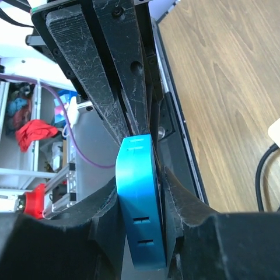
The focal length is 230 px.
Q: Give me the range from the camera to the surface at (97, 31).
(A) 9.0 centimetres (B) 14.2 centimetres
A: B
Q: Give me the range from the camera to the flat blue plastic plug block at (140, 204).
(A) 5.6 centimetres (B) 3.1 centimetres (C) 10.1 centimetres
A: C
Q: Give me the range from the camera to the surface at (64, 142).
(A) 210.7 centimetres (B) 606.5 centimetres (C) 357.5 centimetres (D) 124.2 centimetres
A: A
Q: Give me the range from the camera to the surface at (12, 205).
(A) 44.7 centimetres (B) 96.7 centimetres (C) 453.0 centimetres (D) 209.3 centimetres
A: B
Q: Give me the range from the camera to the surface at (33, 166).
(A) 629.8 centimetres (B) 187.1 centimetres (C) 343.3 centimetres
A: B
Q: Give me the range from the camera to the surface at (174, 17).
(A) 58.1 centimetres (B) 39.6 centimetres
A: A
